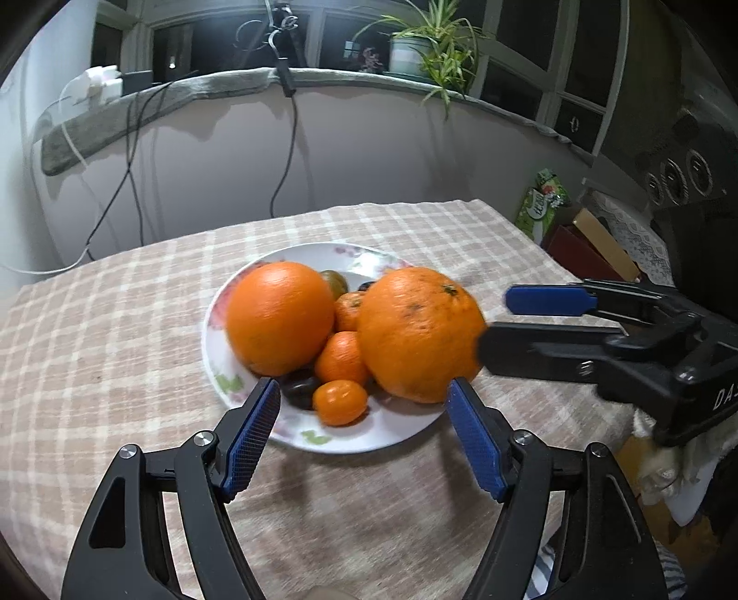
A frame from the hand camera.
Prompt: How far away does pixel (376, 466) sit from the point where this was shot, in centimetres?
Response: 14.8 cm

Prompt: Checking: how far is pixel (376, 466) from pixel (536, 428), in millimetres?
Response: 126 mm

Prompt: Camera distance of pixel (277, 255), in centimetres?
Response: 22.9 cm

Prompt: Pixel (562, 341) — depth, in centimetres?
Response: 7.0 cm

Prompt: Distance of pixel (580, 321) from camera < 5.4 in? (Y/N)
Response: N

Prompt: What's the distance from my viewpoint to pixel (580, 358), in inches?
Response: 2.4 in

